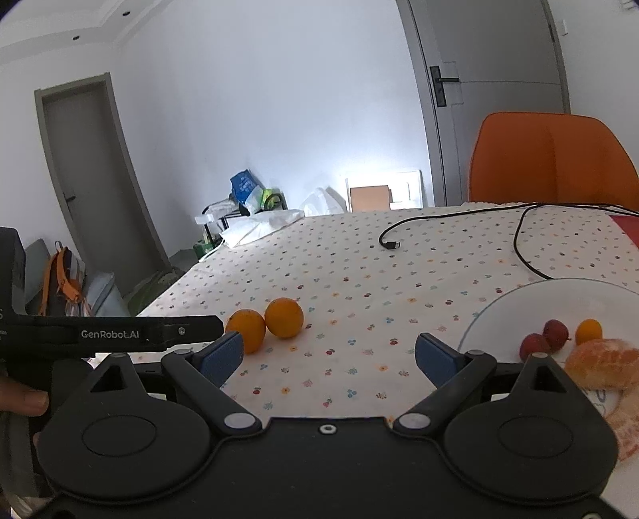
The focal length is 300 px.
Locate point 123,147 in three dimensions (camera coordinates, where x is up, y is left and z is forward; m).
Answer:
(1.058, 1.854, 2.081)

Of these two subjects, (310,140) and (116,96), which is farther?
(116,96)

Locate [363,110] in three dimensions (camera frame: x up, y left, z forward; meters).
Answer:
(0.876, -0.203, 1.540)

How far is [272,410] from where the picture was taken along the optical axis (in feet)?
0.685

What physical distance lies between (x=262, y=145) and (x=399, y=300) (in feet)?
6.041

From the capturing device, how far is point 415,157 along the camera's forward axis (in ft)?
5.168

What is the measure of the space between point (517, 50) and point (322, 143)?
1312 millimetres

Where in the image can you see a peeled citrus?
[603, 367]

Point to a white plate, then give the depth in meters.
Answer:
(519,303), 0.199 meters

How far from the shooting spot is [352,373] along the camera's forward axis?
0.228 m

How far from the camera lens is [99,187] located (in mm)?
1928

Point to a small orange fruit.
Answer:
(589, 330)

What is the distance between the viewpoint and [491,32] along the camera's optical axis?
1.030 meters

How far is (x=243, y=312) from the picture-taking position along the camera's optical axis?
0.899 feet

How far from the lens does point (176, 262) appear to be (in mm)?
2556

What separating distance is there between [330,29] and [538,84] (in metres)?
1.202

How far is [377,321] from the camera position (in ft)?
0.910

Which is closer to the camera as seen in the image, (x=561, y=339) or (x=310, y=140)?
(x=561, y=339)

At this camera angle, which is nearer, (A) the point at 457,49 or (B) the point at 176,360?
(B) the point at 176,360

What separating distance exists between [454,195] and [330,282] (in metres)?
1.492
